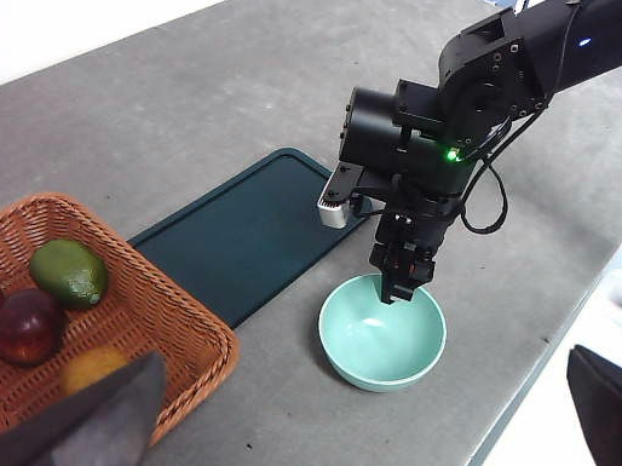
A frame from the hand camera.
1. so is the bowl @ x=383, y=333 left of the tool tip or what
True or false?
False.
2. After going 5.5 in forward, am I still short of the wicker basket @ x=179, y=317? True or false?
True.
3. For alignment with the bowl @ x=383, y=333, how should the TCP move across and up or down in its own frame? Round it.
In the gripper frame, pointing the fingers straight at the bowl @ x=383, y=333 calls for a shift of 1 cm right and 22 cm down.
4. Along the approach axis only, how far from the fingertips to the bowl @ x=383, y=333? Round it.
Around 39 cm forward.
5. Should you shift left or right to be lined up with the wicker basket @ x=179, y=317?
Pretty sure it's left.
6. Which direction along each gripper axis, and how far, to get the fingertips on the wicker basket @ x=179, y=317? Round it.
The gripper should go 17 cm left, 18 cm down and 34 cm forward.
